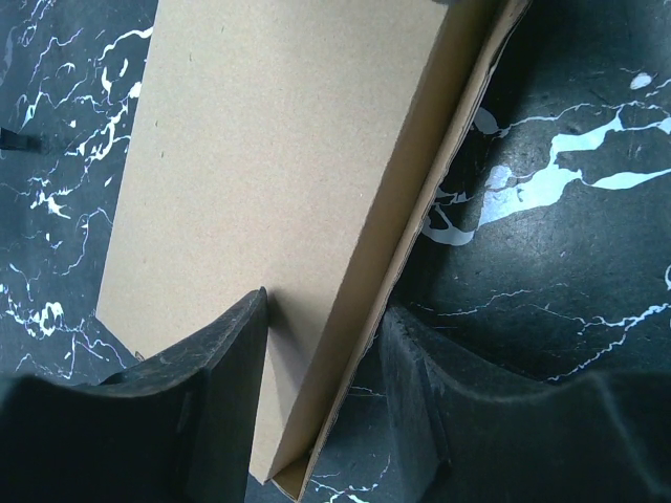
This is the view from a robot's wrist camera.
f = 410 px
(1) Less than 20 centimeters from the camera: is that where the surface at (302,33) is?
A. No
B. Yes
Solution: B.
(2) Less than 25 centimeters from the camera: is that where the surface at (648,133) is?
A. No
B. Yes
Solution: B.
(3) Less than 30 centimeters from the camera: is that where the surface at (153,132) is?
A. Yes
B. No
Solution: A.
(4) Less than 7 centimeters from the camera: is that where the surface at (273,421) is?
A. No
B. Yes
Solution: A.
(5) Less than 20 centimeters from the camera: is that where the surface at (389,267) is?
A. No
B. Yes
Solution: B.
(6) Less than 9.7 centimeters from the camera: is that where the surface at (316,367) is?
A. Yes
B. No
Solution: B.
